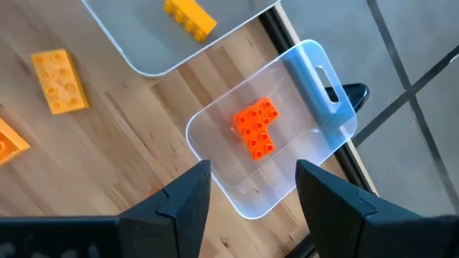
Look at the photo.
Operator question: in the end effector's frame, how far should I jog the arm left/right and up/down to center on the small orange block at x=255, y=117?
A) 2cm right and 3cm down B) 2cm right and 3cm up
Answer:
A
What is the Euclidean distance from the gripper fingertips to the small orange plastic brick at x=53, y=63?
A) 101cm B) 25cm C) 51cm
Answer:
B
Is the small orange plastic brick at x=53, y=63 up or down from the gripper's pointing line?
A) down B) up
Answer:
B
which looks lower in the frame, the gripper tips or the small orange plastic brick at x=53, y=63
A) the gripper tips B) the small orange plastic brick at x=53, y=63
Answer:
A
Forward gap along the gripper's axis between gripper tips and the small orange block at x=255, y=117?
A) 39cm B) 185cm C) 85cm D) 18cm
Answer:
D
